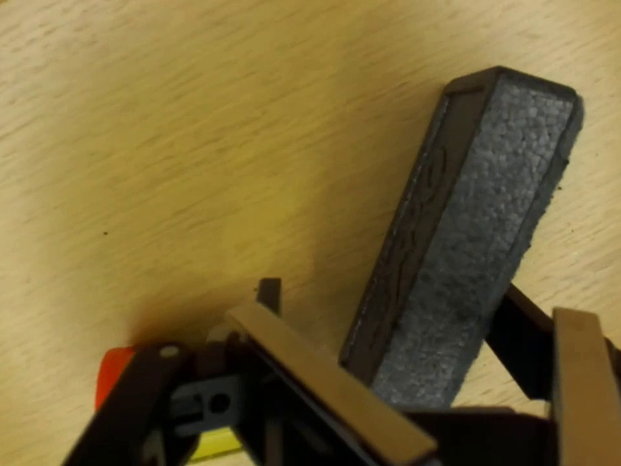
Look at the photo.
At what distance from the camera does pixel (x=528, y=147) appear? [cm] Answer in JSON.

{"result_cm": 13.9}

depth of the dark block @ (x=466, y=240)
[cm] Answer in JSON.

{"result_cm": 14.5}

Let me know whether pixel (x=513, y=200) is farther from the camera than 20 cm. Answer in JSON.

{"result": false}

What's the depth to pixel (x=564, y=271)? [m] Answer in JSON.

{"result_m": 0.205}

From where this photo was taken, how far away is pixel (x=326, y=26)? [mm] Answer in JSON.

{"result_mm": 175}

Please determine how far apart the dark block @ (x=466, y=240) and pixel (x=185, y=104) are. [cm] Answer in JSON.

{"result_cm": 11.3}

